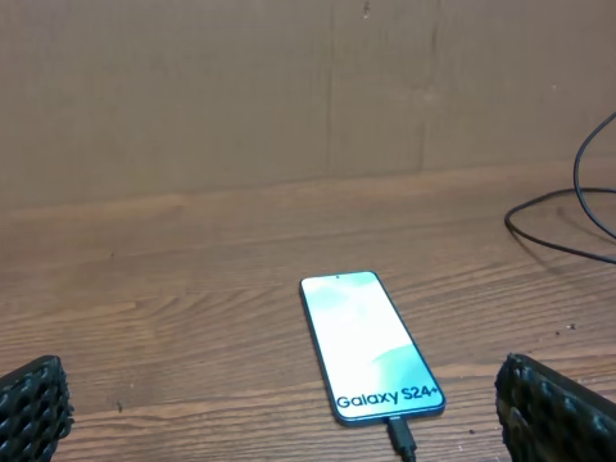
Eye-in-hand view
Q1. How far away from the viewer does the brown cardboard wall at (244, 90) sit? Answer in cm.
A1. 56.8 cm

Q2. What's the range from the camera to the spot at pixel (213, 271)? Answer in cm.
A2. 43.0 cm

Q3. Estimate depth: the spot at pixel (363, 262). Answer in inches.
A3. 17.5 in

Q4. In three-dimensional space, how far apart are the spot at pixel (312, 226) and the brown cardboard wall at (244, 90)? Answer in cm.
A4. 21.6 cm

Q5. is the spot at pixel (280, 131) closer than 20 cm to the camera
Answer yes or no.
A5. No

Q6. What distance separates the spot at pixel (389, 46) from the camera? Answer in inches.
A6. 22.9 in

